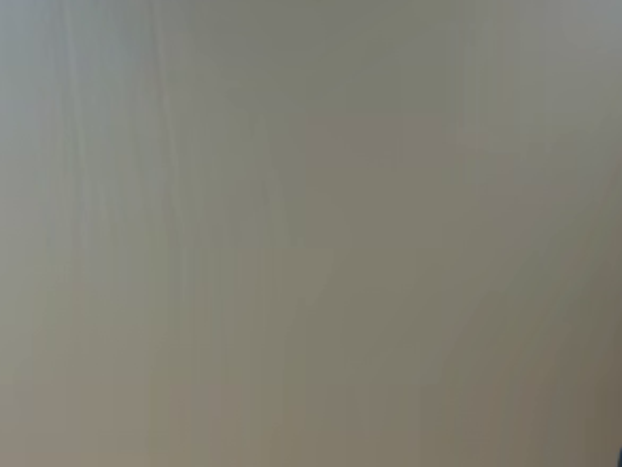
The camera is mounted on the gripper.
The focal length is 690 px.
- I need to know if pixel 37,119 is closer than 50 cm to the camera.
A. Yes
B. No
- B
- What's the camera's distance to pixel 457,28?
A. 43.3 cm
B. 63.1 cm
C. 29.7 cm
- B
- I'd like the distance from the camera to pixel 357,85.
A. 64.3 cm
B. 33.4 cm
- A
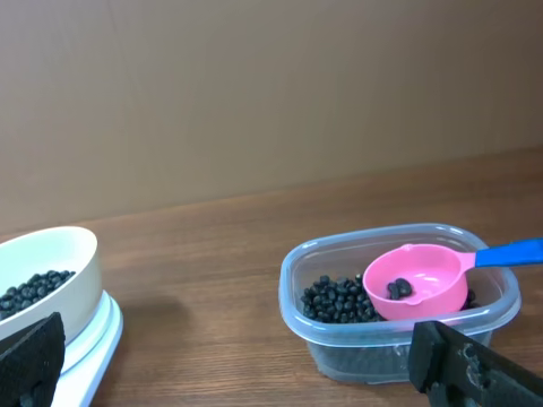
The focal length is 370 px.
- I need to know if pixel 421,285 is closer than 20 cm to the camera.
A. No
B. Yes
- A
- What's the camera's distance to pixel 391,314?
A. 39.2 cm
B. 27.7 cm
C. 55.4 cm
D. 78.3 cm
- B
- I'd like the distance from the camera to pixel 98,63.
A. 54.7 cm
B. 31.9 cm
C. 10.9 cm
D. 18.6 cm
- A
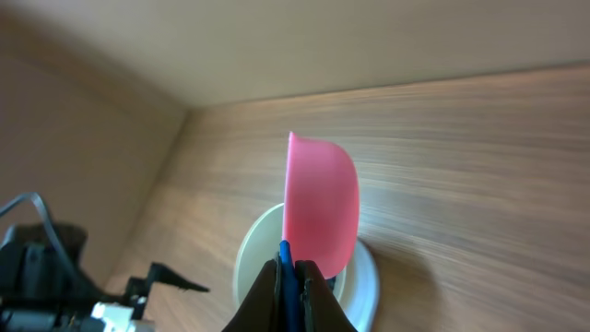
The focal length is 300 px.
- I need to know if pixel 514,79 is closer than 30 cm to the camera.
A. Yes
B. No
- B
- What's the camera's distance to pixel 78,121?
A. 140.7 cm
B. 82.5 cm
- B
- I'd like the distance from the camera to pixel 188,125.
A. 203.1 cm
B. 48.1 cm
C. 98.9 cm
- C
